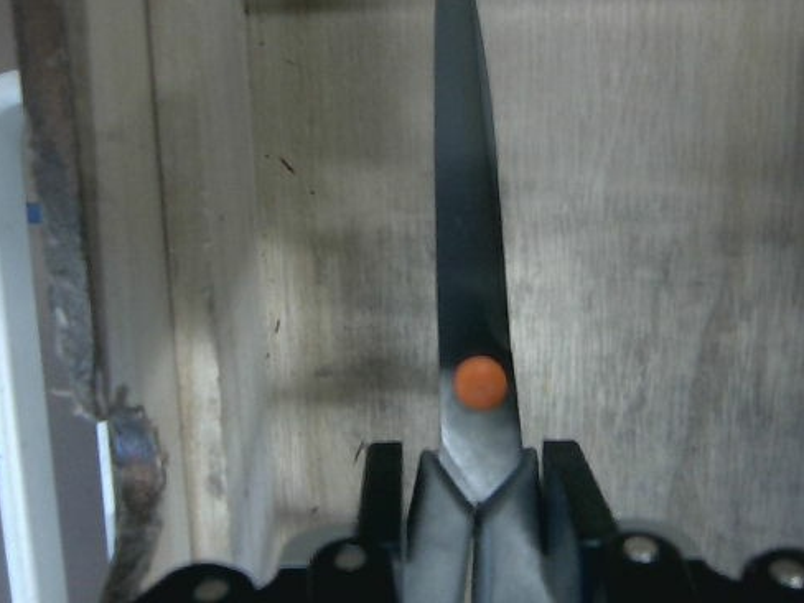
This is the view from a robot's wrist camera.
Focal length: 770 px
Find the true width of the orange pivot screw. In centimetres, please. Write numbers in words.
=> one centimetre
In this picture, how far from the camera is the orange pivot screw, in centimetres? Write numbers in words.
=> fifteen centimetres
